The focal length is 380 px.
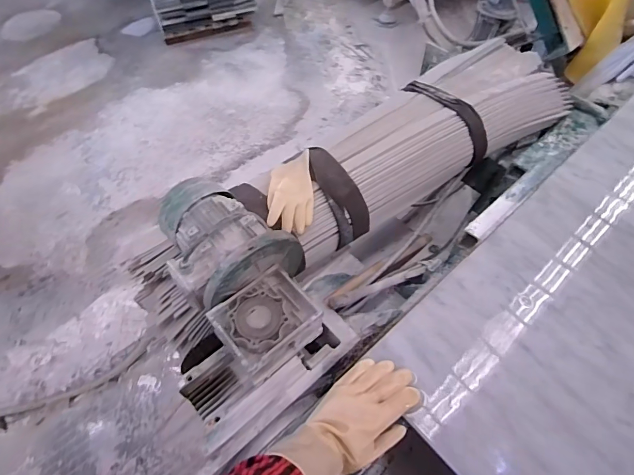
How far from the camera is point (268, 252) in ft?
2.082

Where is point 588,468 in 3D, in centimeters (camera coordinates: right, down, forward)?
(37.9, 32.2, 53.6)

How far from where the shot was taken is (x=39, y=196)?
179.8cm

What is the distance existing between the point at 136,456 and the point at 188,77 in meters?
2.008

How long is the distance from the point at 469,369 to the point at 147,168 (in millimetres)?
1813

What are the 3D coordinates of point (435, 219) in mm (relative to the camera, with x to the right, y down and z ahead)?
(565, -85, 1822)

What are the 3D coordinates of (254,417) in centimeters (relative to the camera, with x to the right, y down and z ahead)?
(-9.9, 28.6, 60.9)

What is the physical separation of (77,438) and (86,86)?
194.2cm

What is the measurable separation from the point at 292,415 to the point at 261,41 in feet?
8.371

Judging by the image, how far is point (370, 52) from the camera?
245.0cm

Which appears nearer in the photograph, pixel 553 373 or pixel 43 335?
pixel 553 373

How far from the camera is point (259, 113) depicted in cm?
219.9

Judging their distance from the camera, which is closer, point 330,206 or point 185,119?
point 330,206

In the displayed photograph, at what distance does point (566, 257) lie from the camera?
70.7cm

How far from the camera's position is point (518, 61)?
1.101 m

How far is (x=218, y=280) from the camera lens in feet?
1.978

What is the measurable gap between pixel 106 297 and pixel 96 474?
0.605 meters

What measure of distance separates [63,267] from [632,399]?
1.841 m

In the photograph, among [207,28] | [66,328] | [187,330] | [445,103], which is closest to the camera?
[187,330]

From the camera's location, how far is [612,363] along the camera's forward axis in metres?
0.620

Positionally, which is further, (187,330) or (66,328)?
(66,328)

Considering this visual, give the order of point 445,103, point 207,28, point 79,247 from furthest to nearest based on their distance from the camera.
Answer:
point 207,28 > point 79,247 > point 445,103

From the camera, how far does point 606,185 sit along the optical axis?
31.76 inches
